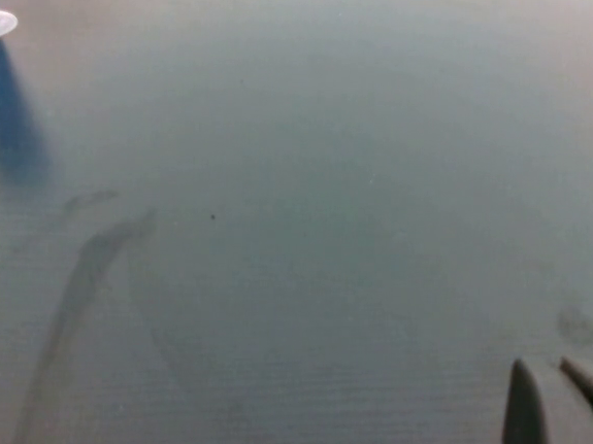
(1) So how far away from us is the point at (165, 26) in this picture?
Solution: The photo places the point at (165, 26) at a depth of 18.6 inches.
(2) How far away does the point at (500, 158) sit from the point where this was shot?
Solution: The photo places the point at (500, 158) at a depth of 14.2 inches.
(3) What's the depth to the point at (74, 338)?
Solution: Seen from the camera, the point at (74, 338) lies at a depth of 9.6 inches.
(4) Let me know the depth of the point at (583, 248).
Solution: The z-distance from the camera to the point at (583, 248) is 11.9 inches.
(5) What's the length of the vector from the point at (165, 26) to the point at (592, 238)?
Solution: The 3D distance between the point at (165, 26) and the point at (592, 238) comes to 13.0 inches.
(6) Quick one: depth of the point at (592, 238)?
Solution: The depth of the point at (592, 238) is 12.1 inches.
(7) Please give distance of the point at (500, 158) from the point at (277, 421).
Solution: The distance of the point at (500, 158) from the point at (277, 421) is about 8.5 inches.
